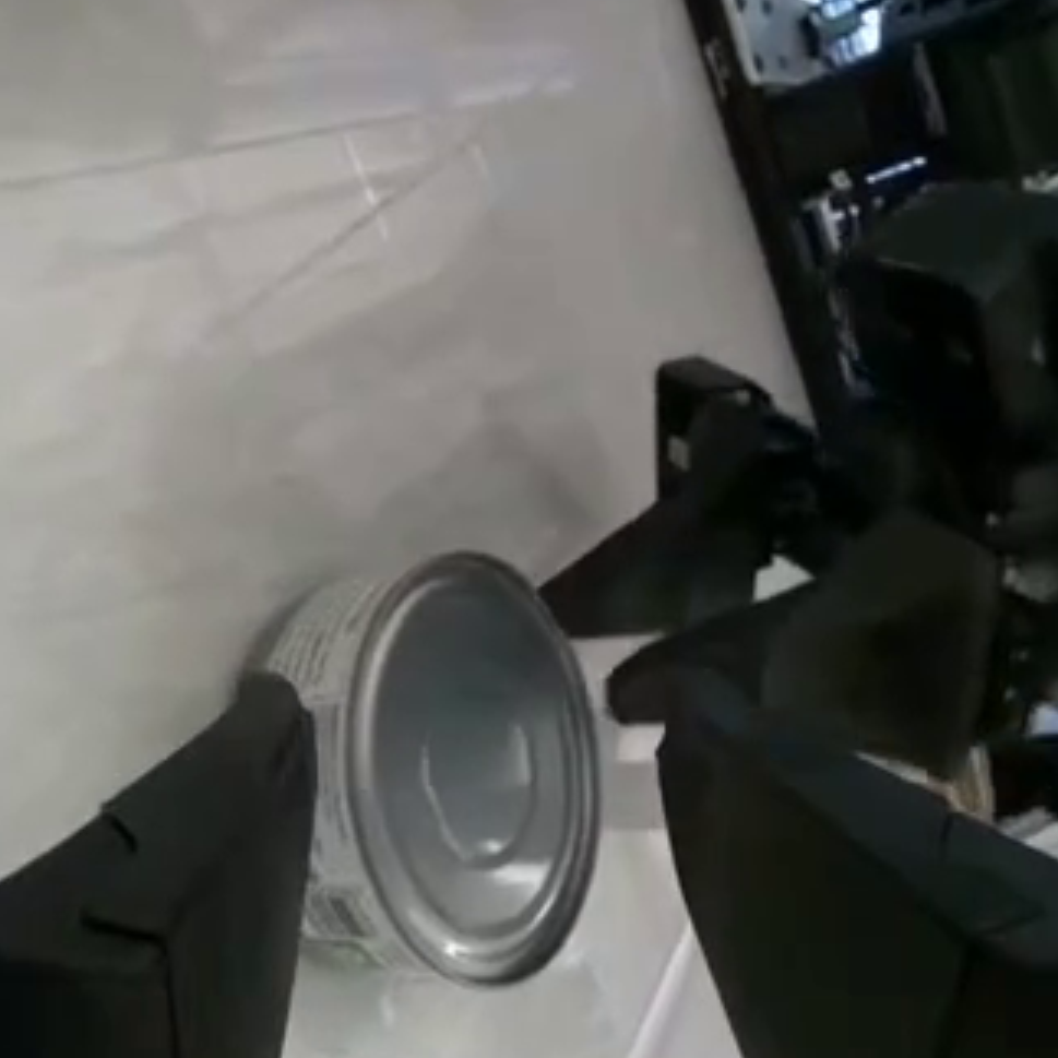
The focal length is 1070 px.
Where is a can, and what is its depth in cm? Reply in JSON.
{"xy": [424, 653], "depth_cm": 20.2}
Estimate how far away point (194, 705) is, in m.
0.20
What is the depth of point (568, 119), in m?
0.38
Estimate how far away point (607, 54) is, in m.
0.43
